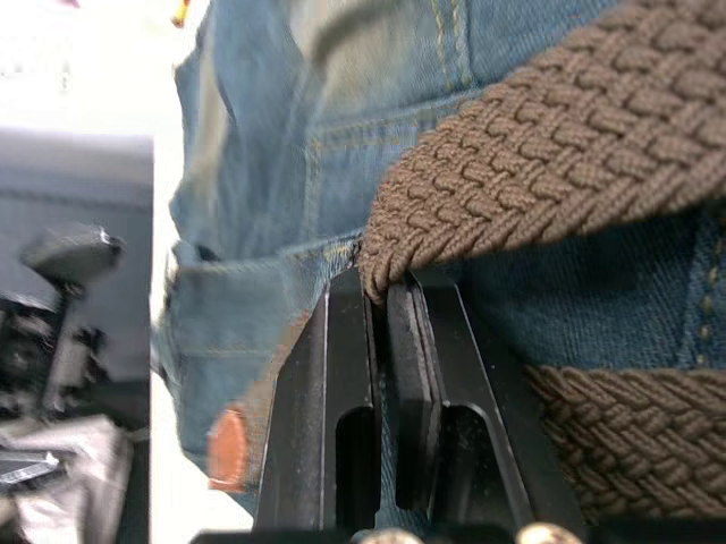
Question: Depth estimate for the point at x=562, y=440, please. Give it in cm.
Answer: 7.0

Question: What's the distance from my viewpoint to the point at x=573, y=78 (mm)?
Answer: 61

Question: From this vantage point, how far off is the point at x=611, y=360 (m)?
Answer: 0.071

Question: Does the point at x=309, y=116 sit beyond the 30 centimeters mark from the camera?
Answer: no

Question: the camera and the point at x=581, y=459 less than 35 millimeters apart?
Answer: no

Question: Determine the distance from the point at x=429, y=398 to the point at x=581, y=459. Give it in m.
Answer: 0.028

